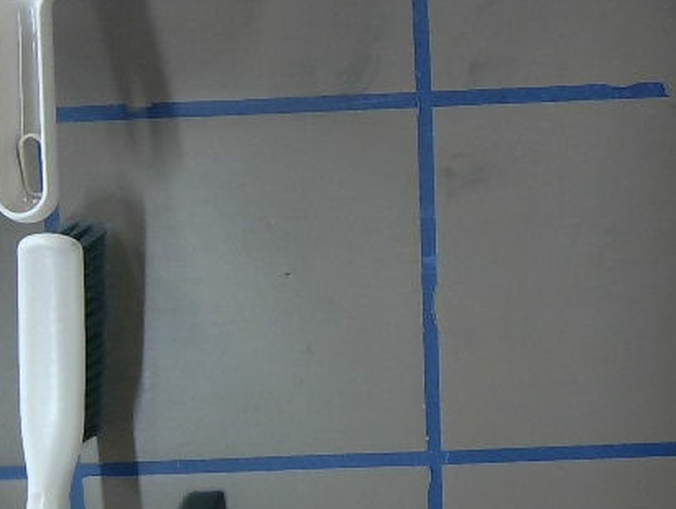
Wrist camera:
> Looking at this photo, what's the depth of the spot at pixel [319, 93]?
48.4 centimeters.
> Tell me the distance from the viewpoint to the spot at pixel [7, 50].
42.7 centimeters.
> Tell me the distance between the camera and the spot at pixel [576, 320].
49.2 centimeters.
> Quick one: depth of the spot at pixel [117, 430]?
53.6 centimeters.
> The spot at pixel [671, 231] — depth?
47.6 centimeters.
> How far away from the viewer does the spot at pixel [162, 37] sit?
48.8 centimeters.
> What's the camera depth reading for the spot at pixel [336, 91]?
48.3 centimeters.
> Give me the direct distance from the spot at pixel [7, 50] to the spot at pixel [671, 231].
41.0 centimeters.
